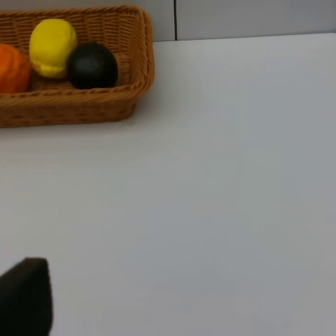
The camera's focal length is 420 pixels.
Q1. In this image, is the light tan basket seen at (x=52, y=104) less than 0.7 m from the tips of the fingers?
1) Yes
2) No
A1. 1) Yes

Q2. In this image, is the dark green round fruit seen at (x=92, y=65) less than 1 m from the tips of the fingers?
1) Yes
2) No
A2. 1) Yes

